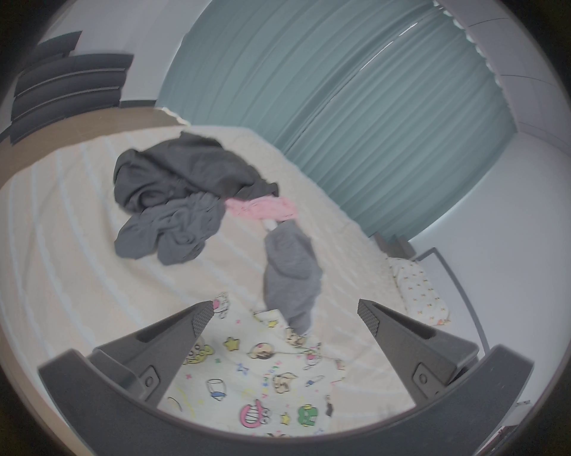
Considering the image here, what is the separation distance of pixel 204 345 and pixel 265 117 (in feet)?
4.949

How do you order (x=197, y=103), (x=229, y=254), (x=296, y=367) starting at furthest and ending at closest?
(x=197, y=103) → (x=229, y=254) → (x=296, y=367)

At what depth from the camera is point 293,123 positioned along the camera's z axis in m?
1.152

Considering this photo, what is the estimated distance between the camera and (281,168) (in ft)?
2.926

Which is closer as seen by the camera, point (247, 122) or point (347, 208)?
point (247, 122)

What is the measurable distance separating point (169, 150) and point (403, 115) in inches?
63.68

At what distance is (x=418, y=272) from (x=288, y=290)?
1433mm

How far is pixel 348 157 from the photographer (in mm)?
1249

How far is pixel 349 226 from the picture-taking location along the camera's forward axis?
107.0 cm

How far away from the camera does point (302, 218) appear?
2.143 ft

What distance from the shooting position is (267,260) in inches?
15.32

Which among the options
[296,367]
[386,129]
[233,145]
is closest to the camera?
[296,367]

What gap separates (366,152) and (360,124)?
247 mm

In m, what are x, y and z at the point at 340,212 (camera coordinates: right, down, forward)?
(0.432, -0.120, 1.142)

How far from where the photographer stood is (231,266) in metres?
0.314

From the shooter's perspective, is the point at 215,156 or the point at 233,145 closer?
the point at 215,156

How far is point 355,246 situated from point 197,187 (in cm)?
86.9

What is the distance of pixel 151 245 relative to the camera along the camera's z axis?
0.666 ft

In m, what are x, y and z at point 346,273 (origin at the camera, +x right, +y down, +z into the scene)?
(0.260, 0.191, 0.611)

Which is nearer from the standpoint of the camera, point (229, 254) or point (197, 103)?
point (229, 254)

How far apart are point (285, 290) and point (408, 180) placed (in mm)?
1620

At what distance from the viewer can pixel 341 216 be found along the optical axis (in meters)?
1.087

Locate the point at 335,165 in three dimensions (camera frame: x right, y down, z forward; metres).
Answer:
(0.468, -0.572, 1.311)
